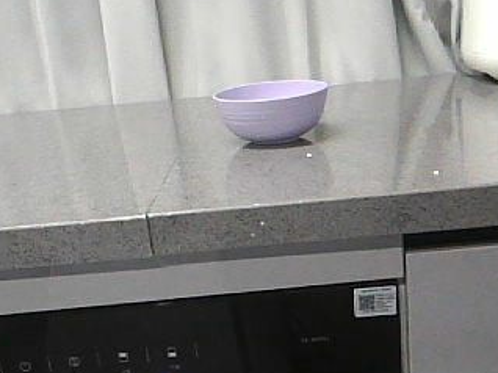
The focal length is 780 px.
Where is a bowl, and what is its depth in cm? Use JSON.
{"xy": [274, 112], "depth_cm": 84.8}
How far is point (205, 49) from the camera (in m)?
1.269
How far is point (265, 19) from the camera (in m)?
1.247
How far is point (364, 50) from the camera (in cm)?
126.4
